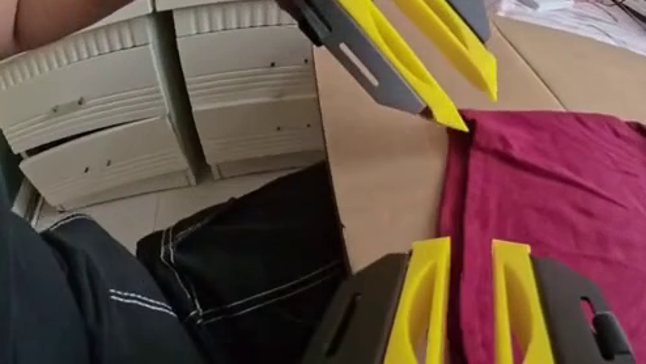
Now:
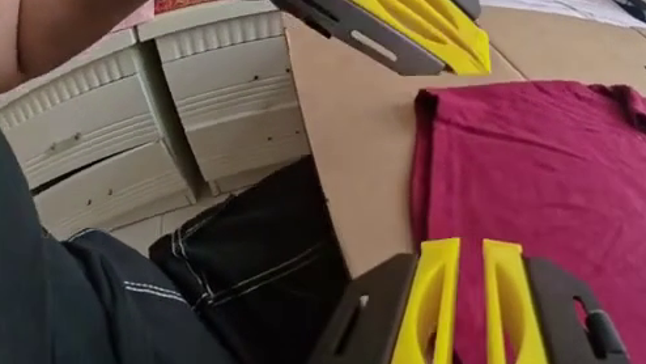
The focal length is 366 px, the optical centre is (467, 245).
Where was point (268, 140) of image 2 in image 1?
[277, 130]
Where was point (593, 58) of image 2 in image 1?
[627, 89]
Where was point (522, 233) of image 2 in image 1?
hidden
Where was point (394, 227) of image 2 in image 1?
hidden
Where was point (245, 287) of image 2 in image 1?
[237, 308]
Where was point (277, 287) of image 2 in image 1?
[275, 314]
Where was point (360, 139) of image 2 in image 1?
[384, 156]
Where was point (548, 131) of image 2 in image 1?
[587, 170]
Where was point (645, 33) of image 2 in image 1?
out of view
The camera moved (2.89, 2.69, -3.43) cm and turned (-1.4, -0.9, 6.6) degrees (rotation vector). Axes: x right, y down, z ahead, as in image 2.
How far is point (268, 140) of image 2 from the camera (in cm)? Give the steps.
Same point in image 1: (277, 130)
Lens distortion: too large to triangulate
Depth ≈ 100.5 cm
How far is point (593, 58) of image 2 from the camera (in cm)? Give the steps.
Same point in image 1: (627, 89)
Lens distortion: too large to triangulate
Depth ≈ 58.3 cm
